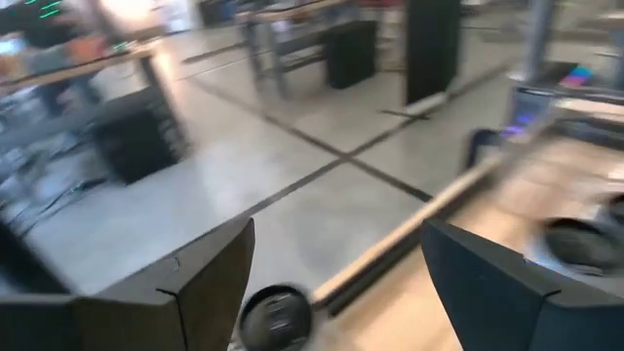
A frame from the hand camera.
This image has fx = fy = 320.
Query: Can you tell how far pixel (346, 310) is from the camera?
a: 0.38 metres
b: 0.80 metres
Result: a
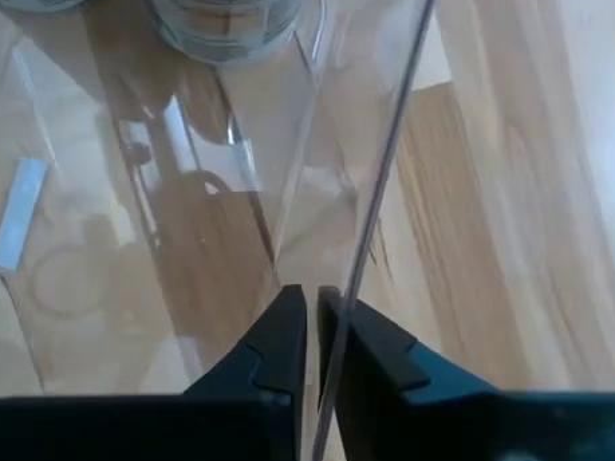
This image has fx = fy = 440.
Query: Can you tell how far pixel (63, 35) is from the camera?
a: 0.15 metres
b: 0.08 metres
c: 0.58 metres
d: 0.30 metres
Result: a
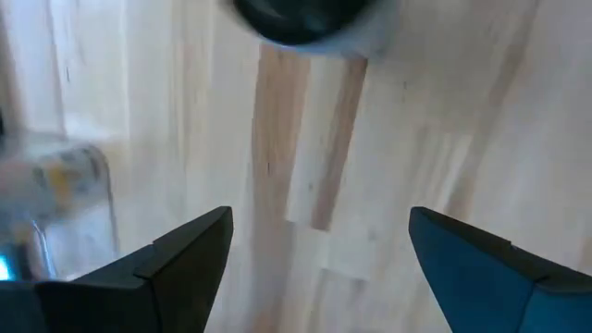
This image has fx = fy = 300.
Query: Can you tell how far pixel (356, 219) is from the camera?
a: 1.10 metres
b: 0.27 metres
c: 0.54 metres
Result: b
